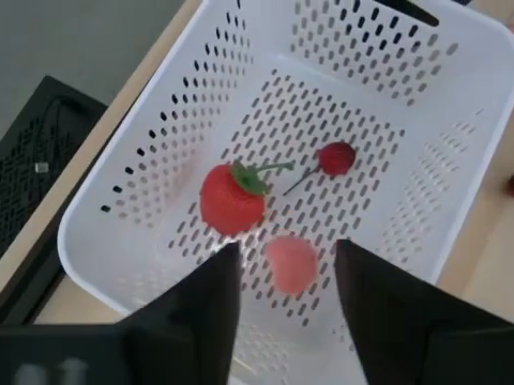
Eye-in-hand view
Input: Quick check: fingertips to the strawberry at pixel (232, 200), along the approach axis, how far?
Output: Approximately 9 centimeters
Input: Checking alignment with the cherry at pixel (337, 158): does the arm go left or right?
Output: Right
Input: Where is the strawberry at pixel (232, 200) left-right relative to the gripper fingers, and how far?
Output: Left: 2 centimeters
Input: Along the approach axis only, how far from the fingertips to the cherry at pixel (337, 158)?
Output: Approximately 12 centimeters
